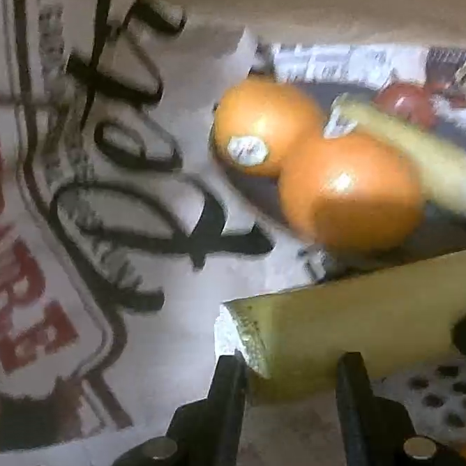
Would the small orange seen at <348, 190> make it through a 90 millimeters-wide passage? yes
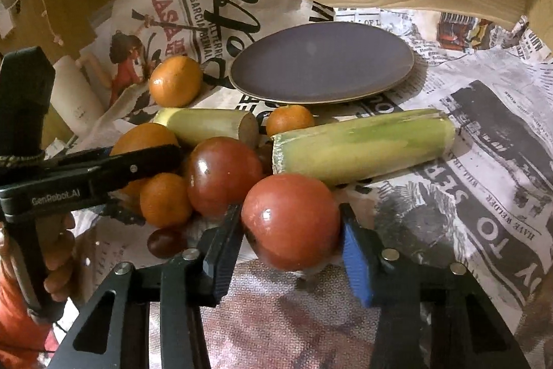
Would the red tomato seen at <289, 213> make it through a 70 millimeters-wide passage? yes
